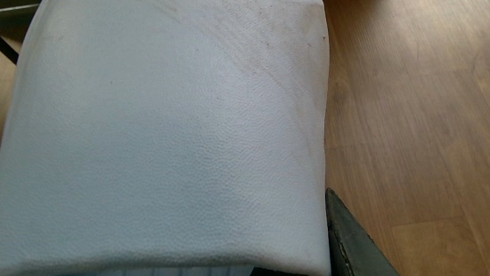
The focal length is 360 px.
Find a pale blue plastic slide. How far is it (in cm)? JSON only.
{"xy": [169, 135], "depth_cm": 6.9}
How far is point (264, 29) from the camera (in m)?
0.086
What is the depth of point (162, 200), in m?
0.064
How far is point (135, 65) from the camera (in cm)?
7.7
